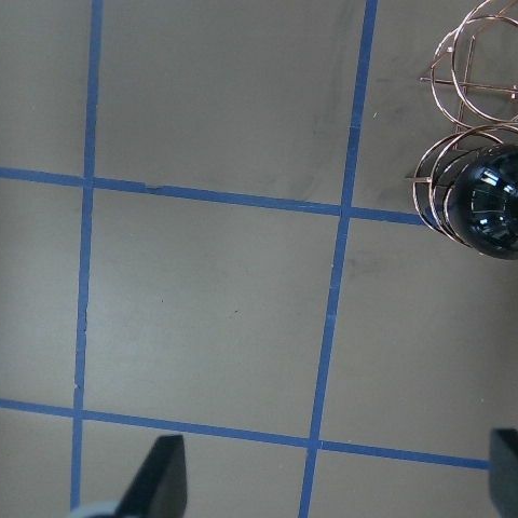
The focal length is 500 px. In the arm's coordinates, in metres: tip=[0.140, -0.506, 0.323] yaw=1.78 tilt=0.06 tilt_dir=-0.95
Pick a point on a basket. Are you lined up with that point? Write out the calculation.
Basket: pixel (499, 64)
Spot straight below the gripper: (328, 280)
Offset right in the picture ≈ 0.154 m
Offset up in the picture ≈ 0.193 m
Picture right, in the arm's axes = (cos(yaw), sin(yaw)) = (cos(1.78), sin(1.78)) = (-0.208, 0.978)
Picture up, in the arm's axes = (-sin(yaw), cos(yaw)) = (-0.978, -0.208)
Move = offset right * picture right + offset up * picture up = 0.154 * (-0.208, 0.978) + 0.193 * (-0.978, -0.208) = (-0.221, 0.110) m
Target = tip + move = (0.140, -0.506) + (-0.221, 0.110) = (-0.081, -0.396) m
Distance to move = sqrt((-0.221)^2 + 0.110^2) = 0.247 m
Lined up (within 0.02 m)? 0.247 >= 0.02, so no
